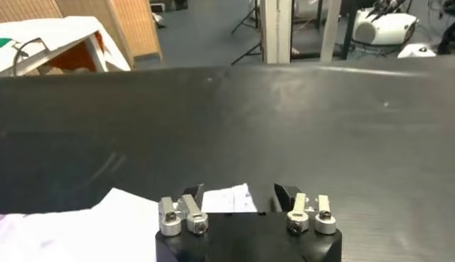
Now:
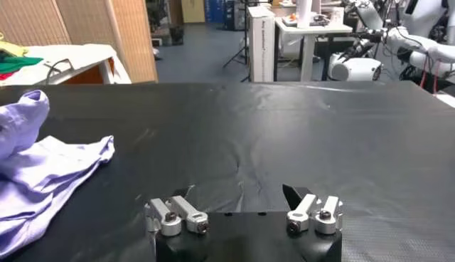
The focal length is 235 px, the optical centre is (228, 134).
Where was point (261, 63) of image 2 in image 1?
[275, 29]
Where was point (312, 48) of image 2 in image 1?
[338, 7]
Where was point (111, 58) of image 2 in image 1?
[97, 33]
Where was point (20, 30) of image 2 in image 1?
[3, 1]
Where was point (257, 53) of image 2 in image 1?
[269, 17]
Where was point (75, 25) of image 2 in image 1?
out of view
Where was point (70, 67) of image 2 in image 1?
[44, 48]
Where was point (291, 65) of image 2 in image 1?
[308, 26]
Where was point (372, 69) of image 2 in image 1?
[405, 27]
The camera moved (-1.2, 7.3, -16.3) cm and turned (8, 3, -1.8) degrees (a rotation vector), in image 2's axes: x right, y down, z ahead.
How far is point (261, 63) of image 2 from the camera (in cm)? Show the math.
Same point in image 1: (275, 29)
Lens distortion: small
With the camera's turn undone = (275, 29) rotated by (-8, -3, 1.8) degrees = (263, 68)
Shift in y = 68 - 63 = 5 px, too small to triangulate
Estimated depth ≈ 129.7 cm
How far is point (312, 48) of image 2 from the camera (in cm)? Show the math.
Same point in image 1: (338, 7)
Lens distortion: small
With the camera's turn undone = (338, 7) rotated by (-8, -3, 1.8) degrees = (320, 52)
Shift in x = 320 - 312 = 8 px, too small to triangulate
Estimated depth ≈ 140.0 cm
